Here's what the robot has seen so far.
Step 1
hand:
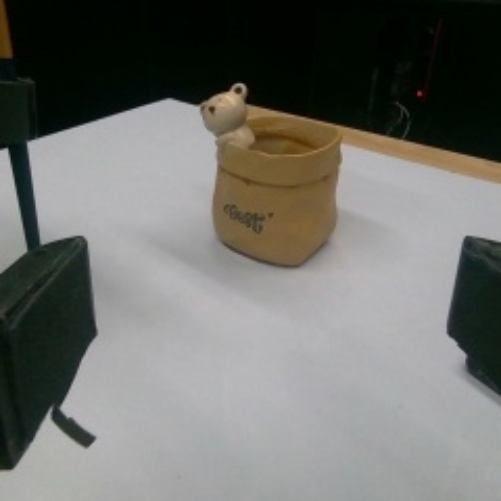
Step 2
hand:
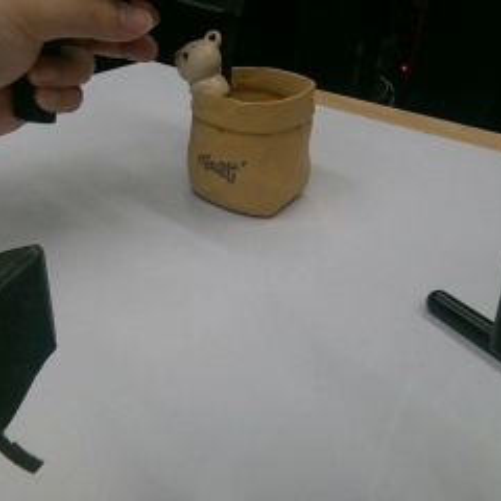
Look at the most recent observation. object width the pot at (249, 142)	74 millimeters.
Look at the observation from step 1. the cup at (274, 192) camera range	266 millimeters.
